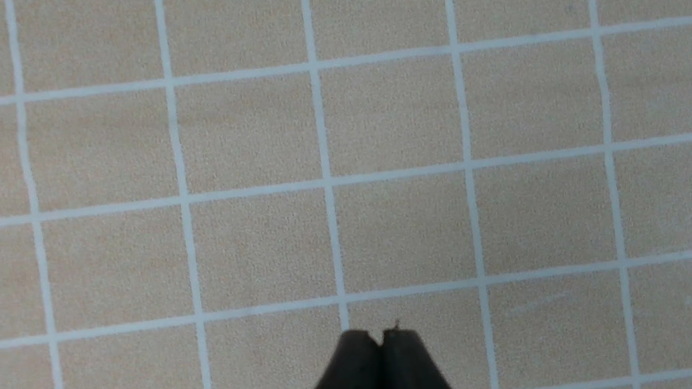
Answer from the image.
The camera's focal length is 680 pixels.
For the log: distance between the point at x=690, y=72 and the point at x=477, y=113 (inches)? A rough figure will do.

3

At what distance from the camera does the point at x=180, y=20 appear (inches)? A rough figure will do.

9

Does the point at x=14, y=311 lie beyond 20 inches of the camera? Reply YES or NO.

NO

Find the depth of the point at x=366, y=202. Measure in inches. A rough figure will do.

9

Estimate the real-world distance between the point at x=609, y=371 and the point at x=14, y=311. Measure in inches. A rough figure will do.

8

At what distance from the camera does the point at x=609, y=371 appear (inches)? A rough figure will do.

9

